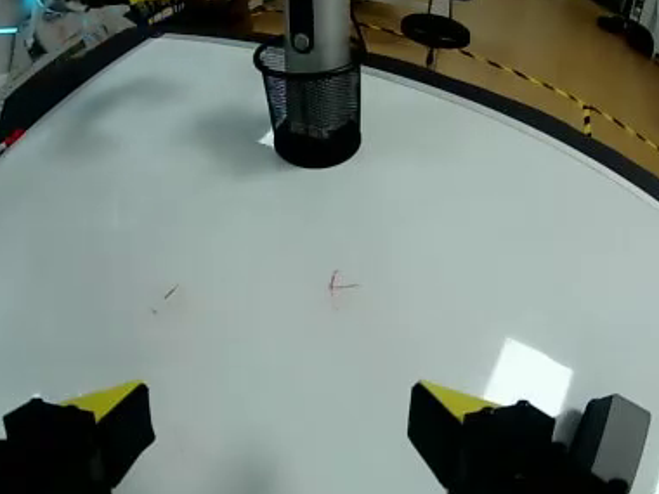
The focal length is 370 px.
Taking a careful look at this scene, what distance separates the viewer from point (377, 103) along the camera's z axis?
1.208 ft

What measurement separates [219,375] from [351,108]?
0.222 m

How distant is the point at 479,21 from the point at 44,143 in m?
2.981

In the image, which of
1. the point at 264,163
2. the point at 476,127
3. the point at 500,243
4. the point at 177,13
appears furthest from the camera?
the point at 177,13

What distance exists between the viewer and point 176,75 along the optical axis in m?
0.432

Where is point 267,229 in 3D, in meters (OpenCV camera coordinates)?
(-0.047, -0.014, 0.280)

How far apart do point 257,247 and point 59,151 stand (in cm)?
32.2

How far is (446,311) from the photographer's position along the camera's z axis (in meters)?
0.239

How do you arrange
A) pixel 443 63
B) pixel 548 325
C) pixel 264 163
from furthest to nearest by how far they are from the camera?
pixel 443 63
pixel 264 163
pixel 548 325

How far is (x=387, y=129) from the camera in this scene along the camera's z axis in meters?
0.344

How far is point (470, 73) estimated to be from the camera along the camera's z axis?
71.60 inches

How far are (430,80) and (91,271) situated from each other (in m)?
0.417

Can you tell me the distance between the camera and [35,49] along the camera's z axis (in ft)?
3.853

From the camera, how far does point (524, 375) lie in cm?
21.1

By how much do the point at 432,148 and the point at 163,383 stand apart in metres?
0.300

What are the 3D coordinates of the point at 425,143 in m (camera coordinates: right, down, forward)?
(0.094, -0.098, 0.332)

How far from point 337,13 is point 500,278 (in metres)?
0.226

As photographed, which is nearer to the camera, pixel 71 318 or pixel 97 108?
pixel 71 318

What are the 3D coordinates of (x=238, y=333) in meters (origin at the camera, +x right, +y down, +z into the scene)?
(-0.060, 0.058, 0.233)

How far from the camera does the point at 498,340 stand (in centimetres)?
22.6

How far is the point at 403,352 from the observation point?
22.5cm

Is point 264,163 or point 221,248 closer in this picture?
point 221,248

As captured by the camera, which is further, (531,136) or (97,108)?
(97,108)
